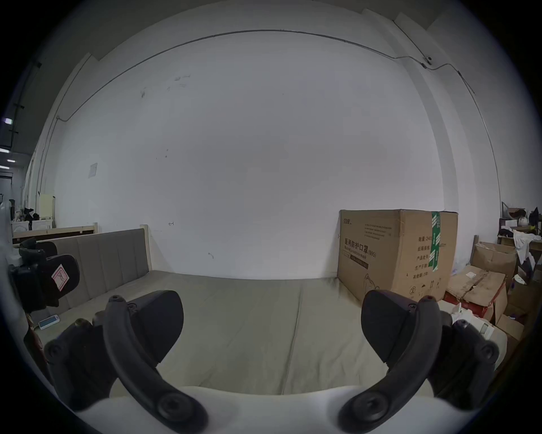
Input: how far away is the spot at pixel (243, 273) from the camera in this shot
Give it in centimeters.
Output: 109.2
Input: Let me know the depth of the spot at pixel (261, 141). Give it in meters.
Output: 1.070
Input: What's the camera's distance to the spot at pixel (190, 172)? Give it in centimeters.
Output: 107.8
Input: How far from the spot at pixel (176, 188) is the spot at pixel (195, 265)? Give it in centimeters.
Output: 60.7
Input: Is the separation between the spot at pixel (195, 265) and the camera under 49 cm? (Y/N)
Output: N.
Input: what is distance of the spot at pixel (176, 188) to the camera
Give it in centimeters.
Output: 108.1
